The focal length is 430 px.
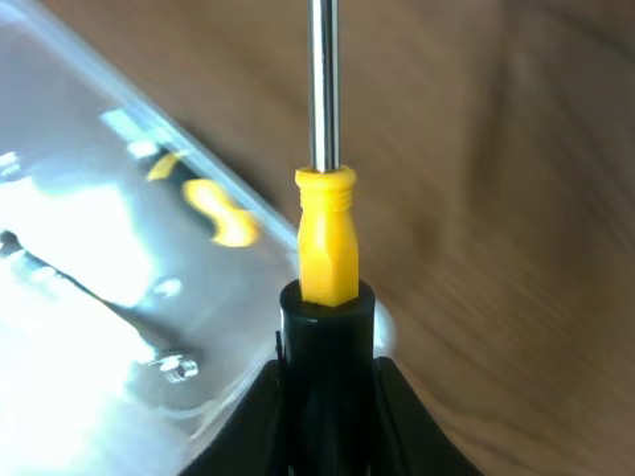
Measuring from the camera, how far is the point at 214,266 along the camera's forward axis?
0.946 ft

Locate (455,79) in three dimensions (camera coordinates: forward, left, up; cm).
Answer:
(28.5, -9.3, 10.6)

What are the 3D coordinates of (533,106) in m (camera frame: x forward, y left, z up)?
(0.293, -0.150, 0.091)

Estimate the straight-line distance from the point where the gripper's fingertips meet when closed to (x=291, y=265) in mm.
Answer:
200

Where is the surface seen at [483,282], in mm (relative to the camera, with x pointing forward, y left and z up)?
(311, -121, -32)

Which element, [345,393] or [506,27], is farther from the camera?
[506,27]

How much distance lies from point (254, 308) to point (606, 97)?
0.944 feet

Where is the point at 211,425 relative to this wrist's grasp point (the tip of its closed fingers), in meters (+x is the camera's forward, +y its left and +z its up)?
(0.212, 0.077, -0.099)

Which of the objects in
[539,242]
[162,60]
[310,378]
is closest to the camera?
[310,378]

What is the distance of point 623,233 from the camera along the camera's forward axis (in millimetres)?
315

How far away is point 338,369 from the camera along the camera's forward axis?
7.8cm

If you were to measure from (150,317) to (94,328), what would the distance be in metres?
0.037

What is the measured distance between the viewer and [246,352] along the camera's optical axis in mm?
301

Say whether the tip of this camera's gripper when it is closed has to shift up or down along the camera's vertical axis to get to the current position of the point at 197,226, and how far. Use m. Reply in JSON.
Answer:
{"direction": "up", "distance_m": 0.042}

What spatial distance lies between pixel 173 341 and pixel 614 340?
1.090 ft

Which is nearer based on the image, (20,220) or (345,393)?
(345,393)

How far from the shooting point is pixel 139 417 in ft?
0.987

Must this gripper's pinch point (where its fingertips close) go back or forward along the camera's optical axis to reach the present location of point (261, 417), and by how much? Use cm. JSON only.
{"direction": "back", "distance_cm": 2.6}

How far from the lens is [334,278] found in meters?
0.078

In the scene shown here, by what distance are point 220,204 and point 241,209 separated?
0.023m

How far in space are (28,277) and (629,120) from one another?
0.424 meters

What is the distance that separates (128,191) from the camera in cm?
27.5

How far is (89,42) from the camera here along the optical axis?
25.9cm

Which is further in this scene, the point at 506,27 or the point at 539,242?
the point at 539,242

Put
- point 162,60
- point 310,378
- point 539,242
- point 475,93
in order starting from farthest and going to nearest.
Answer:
point 539,242, point 475,93, point 162,60, point 310,378

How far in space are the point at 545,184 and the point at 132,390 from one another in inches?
12.77

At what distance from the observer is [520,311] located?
1.042ft
